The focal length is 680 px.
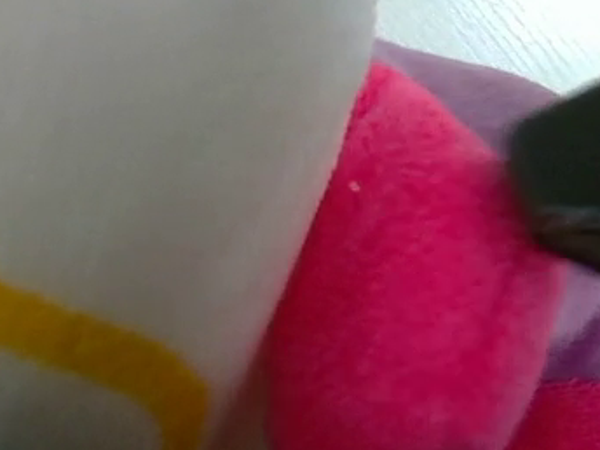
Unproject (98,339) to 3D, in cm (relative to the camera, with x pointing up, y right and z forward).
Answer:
(-1.1, -1.9, 6.4)

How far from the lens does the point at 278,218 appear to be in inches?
2.69

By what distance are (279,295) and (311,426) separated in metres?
0.014

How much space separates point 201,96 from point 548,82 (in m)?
0.276

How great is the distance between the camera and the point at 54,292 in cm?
6.2

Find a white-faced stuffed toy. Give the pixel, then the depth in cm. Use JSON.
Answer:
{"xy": [30, 178], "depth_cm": 6.0}

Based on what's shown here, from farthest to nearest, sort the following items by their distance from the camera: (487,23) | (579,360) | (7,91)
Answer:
(487,23) → (579,360) → (7,91)

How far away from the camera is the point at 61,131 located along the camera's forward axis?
60mm

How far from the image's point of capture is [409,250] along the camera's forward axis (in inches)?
2.71

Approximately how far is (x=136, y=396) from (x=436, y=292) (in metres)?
0.032

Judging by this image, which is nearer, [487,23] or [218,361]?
[218,361]

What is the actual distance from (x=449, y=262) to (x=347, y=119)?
0.059 feet

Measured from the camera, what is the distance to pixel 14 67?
5.8 centimetres

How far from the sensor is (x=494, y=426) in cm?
6.7

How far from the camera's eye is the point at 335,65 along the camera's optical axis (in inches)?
2.70

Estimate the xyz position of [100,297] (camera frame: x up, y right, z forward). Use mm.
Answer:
(-7, -19, 63)

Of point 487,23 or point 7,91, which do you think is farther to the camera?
point 487,23

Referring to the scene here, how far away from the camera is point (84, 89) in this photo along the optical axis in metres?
0.060
